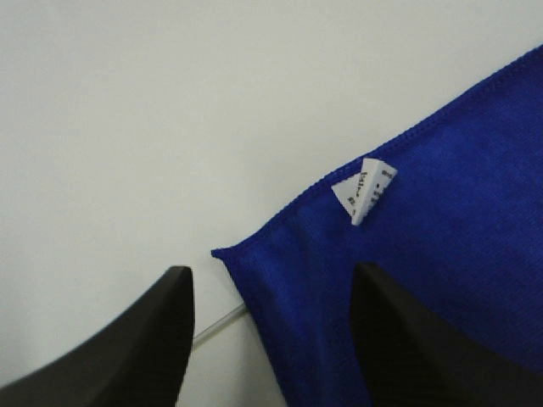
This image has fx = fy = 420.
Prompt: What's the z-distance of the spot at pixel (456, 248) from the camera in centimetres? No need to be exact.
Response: 16 centimetres

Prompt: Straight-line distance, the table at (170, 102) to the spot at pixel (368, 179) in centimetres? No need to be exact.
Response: 15 centimetres

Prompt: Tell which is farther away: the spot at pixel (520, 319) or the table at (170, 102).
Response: The table at (170, 102)

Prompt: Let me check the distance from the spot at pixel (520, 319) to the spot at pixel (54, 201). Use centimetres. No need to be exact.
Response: 24 centimetres

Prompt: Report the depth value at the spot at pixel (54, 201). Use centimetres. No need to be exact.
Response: 25 centimetres

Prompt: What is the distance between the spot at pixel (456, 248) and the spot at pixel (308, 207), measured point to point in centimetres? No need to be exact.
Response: 6 centimetres

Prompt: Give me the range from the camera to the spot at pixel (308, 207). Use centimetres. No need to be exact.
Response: 18 centimetres

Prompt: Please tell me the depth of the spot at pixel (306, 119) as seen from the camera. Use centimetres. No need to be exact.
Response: 21 centimetres

